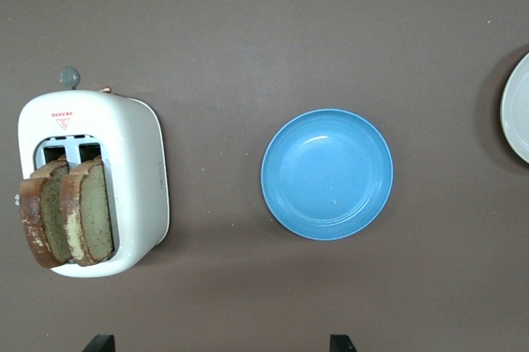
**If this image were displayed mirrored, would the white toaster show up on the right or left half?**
right

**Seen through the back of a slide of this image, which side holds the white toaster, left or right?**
right

